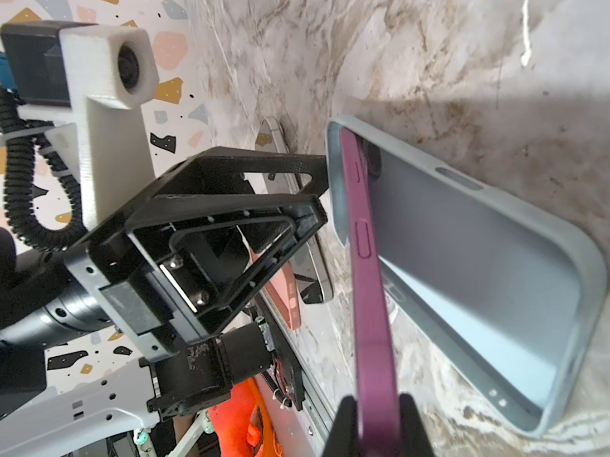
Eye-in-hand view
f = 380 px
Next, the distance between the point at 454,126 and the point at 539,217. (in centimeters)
Roughly 4.4 cm in a straight line.
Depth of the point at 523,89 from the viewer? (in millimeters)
It's 97 mm away.
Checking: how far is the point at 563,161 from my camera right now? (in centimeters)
That's 9.1 cm.
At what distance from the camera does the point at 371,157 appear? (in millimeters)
Looks like 181 mm.
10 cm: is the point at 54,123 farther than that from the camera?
yes
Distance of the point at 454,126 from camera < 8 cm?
no
